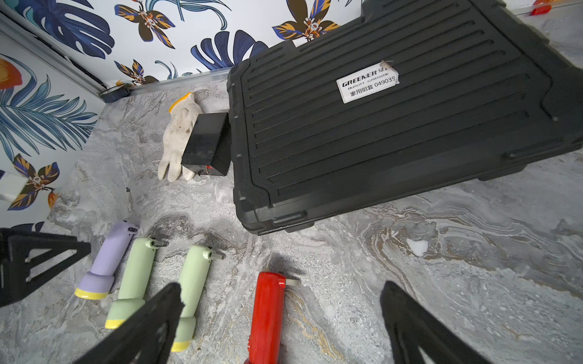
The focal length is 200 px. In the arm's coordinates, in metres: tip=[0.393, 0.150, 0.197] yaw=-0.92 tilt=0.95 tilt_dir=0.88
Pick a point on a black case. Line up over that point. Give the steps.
Black case: pixel (482, 109)
Going straight down, the gripper lands at: (329, 288)
Offset right in the image ≈ 0.170 m
Offset up in the image ≈ 0.147 m
Image right, in the arm's axes = (cos(yaw), sin(yaw)) = (cos(-0.92), sin(-0.92)) = (0.606, -0.796)
Image up, in the arm's axes = (-sin(yaw), cos(yaw)) = (0.796, 0.606)
Move = offset right · image right + offset up · image up = 0.170 · (0.606, -0.796) + 0.147 · (0.796, 0.606) = (0.220, -0.046) m
New position = tip + move = (0.393, 0.150) + (0.220, -0.046) = (0.613, 0.104) m
Distance to move = √(0.220² + (-0.046)²) = 0.225 m
Lined up already (within 0.02 m)? 0.225 ≥ 0.02, so no
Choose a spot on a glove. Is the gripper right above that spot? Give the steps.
Glove: pixel (185, 110)
Going straight down, the gripper lands at: (329, 288)
Offset right in the image ≈ -0.277 m
Offset up in the image ≈ 0.320 m
Image right, in the arm's axes = (cos(yaw), sin(yaw)) = (cos(-0.92), sin(-0.92)) = (0.606, -0.796)
Image up, in the arm's axes = (-sin(yaw), cos(yaw)) = (0.796, 0.606)
Move = offset right · image right + offset up · image up = -0.277 · (0.606, -0.796) + 0.320 · (0.796, 0.606) = (0.087, 0.414) m
New position = tip + move = (0.393, 0.150) + (0.087, 0.414) = (0.480, 0.564) m
Distance to move = √(0.087² + 0.414²) = 0.423 m
Lined up (within 0.02 m)? 0.423 ≥ 0.02, so no
